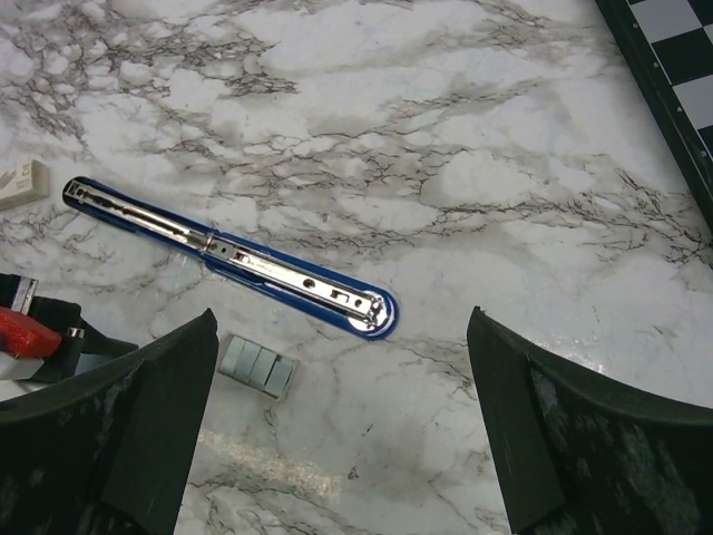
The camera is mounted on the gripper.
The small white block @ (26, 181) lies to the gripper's left.
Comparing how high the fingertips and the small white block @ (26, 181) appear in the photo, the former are lower.
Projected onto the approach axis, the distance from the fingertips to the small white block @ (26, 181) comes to 22.2 cm.
